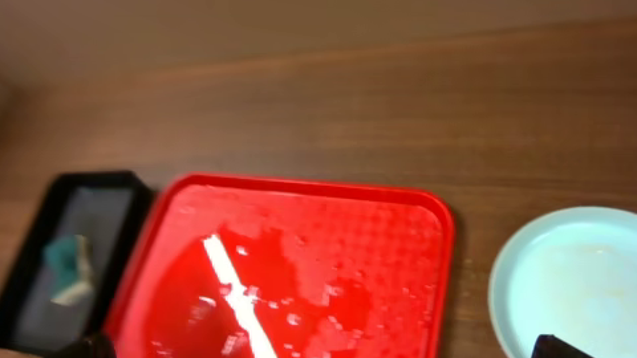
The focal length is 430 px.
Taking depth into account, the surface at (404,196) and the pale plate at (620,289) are 22.3 centimeters apart.
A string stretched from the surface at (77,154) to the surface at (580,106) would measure 76.6 centimeters.
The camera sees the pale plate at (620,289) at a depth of 38.0 centimeters.
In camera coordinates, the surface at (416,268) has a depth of 45.5 centimeters.
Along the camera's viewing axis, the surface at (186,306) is 52.7 centimeters out.
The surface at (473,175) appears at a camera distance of 48.9 centimeters.
